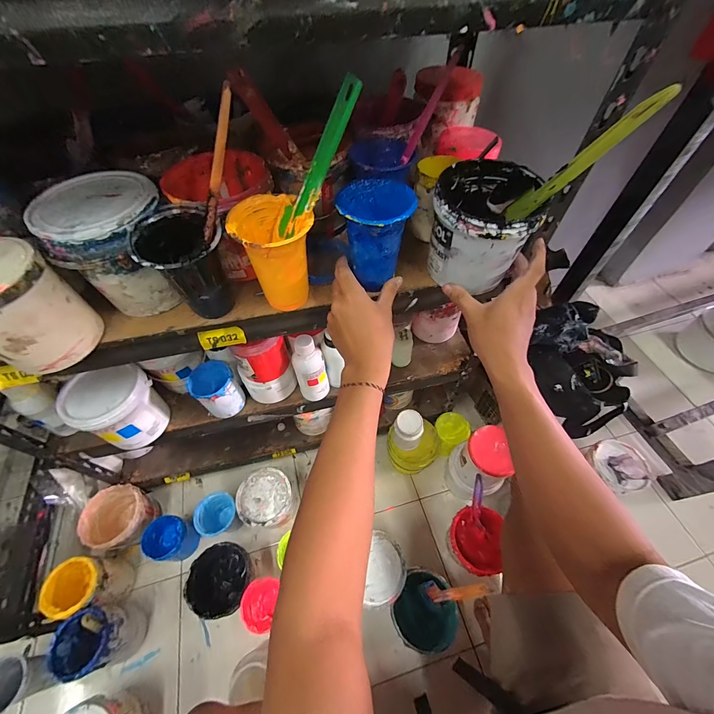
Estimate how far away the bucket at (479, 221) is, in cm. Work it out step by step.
Endpoints: (479, 158), (479, 295)
Actual size ≈ 17.4 cm
Apparent size = 295 − 158 = 137 px
Focal length ≈ 320 px
Depth = focal length × actual size ÷ apparent size = 320 × 17.4 ÷ 137 = 40.6 cm
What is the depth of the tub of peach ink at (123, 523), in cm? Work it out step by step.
Endpoints: (141, 489), (85, 548)
Actual size ≈ 19.8 cm
Apparent size = √((141 − 85)² + (548 − 489)²) = 81 px
Depth = focal length × actual size ÷ apparent size = 320 × 19.8 ÷ 81 = 78.2 cm
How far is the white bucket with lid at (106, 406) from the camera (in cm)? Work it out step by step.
Endpoints: (55, 406), (169, 407)
Actual size ≈ 20.3 cm
Apparent size = √((169 − 55)² + (407 − 406)²) = 114 px
Depth = focal length × actual size ÷ apparent size = 320 × 20.3 ÷ 114 = 57.0 cm
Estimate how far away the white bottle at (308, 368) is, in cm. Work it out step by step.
Endpoints: (299, 334), (320, 400)
Actual size ≈ 13.0 cm
Apparent size = √((320 − 299)² + (400 − 334)²) = 69 px
Depth = focal length × actual size ÷ apparent size = 320 × 13.0 ÷ 69 = 60.3 cm
